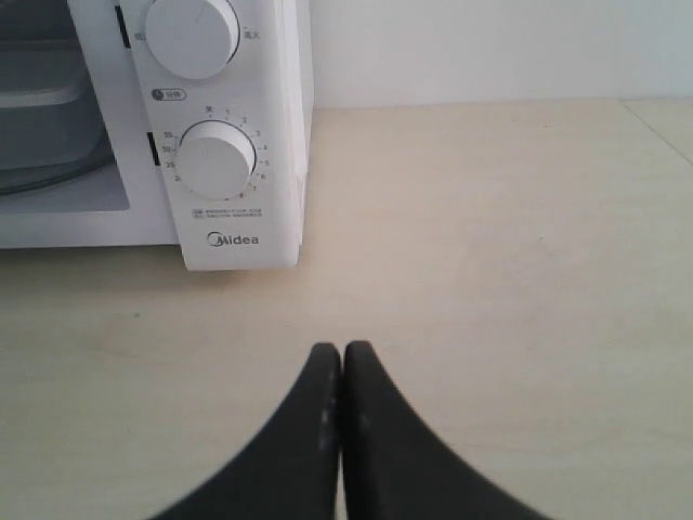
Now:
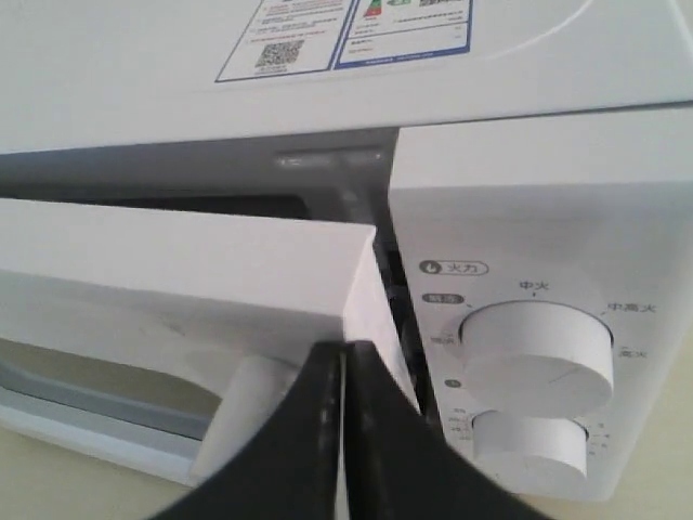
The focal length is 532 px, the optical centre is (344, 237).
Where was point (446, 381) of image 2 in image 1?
[153, 92]
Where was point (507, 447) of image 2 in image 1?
[194, 141]
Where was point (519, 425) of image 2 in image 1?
[203, 127]
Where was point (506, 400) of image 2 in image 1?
[177, 59]
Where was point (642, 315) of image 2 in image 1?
out of view
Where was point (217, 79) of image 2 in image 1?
out of view
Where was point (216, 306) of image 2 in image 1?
out of view
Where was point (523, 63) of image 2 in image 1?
out of view
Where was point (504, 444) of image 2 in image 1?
[192, 140]
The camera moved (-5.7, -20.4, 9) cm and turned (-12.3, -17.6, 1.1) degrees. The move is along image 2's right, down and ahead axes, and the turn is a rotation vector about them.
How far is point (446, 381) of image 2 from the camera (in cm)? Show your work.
Match in image 1: (153, 92)
Lens distortion: small
Without the rotation = (153, 92) rotated by (12.3, 17.6, -1.1) degrees = (312, -25)
Parallax in y = -25 − 381 = -406 px
Pixels from centre = -25 − 237 = -262 px
Depth = (focal length × move down − pixels from centre × move ahead) / parallax = (532 × (-20.4) − (-262) × 9) / (-406) = (-10852.8 − (-2358)) / (-406) = -8494.8 / (-406) = 20.9 cm
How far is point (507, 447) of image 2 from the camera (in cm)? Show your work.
Match in image 1: (194, 141)
Lens distortion: small
Without the rotation = (194, 141) rotated by (12.3, 17.6, -1.1) degrees = (355, 23)
Parallax in y = 23 − 447 = -424 px
Pixels from centre = 23 − 237 = -214 px
Depth = (focal length × move down − pixels from centre × move ahead) / parallax = (532 × (-20.4) − (-214) × 9) / (-424) = (-10852.8 − (-1926)) / (-424) = -8926.8 / (-424) = 21.1 cm
